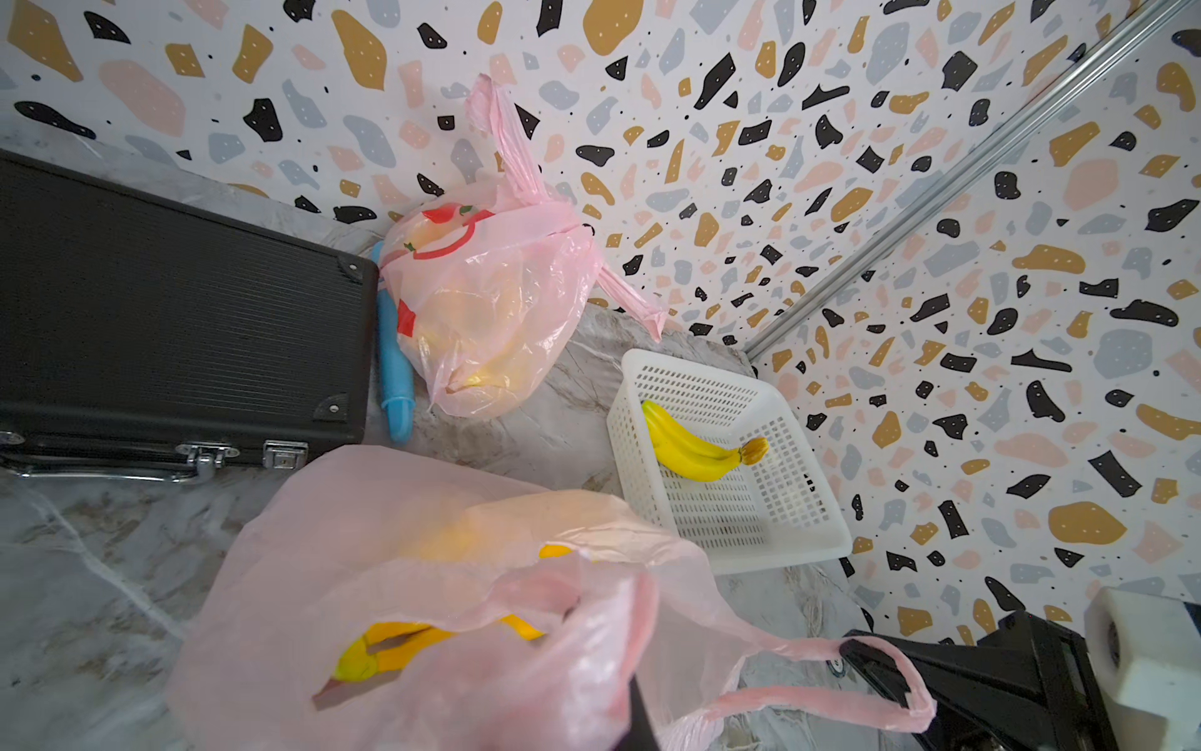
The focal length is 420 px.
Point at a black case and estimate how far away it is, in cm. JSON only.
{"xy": [189, 326], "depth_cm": 31.4}
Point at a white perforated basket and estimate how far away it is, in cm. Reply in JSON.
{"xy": [765, 517], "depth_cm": 67.0}
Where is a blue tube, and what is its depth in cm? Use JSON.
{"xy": [398, 402], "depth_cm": 40.8}
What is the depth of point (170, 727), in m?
0.255
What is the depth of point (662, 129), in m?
0.539
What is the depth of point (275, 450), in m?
0.311
